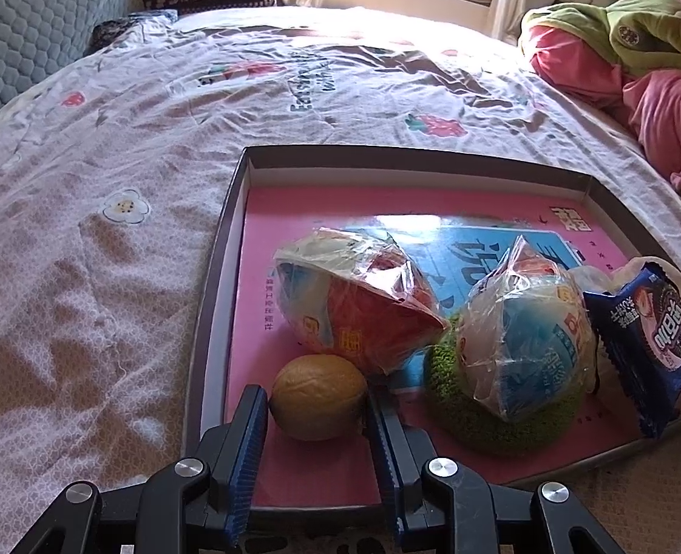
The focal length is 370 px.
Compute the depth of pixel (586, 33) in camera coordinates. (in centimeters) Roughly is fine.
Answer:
It's about 64 centimeters away.
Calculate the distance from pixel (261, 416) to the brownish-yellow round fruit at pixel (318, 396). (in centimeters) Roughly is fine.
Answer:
roughly 2 centimeters
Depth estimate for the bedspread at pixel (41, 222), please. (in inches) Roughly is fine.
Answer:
Its depth is about 8 inches.
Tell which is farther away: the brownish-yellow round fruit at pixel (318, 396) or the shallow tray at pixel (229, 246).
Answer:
The shallow tray is deeper.
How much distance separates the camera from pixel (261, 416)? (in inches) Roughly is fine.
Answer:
Approximately 4 inches.
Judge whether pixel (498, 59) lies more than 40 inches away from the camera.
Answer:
No.
